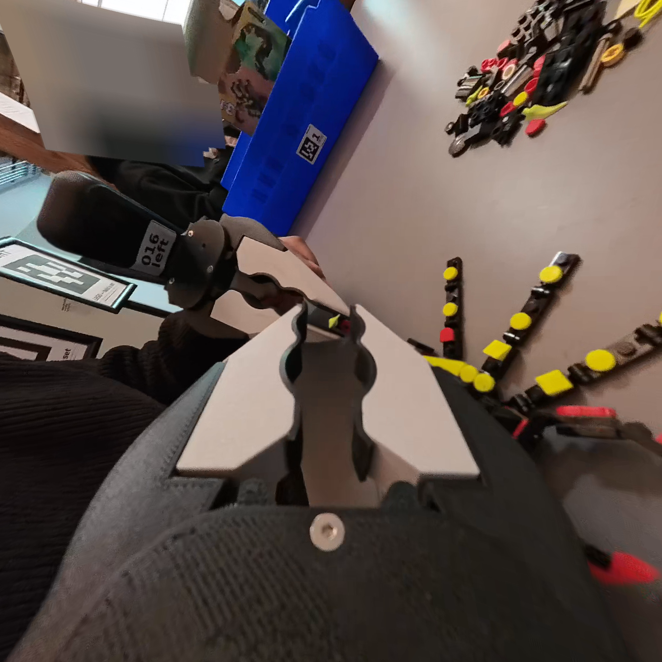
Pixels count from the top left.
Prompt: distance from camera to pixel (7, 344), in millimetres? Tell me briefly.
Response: The depth of pixel (7, 344) is 647 mm.

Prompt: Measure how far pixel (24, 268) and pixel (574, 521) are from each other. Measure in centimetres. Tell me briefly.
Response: A string stretched from pixel (24, 268) to pixel (574, 521) would measure 103.6 cm.

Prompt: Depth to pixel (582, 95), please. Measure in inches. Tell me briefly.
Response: In camera coordinates, pixel (582, 95) has a depth of 6.0 in.

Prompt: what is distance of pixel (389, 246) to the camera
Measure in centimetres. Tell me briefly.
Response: The distance from the camera to pixel (389, 246) is 24.5 cm.

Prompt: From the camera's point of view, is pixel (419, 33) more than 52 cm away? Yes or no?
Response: No.

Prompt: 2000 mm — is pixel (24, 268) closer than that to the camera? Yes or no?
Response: Yes.

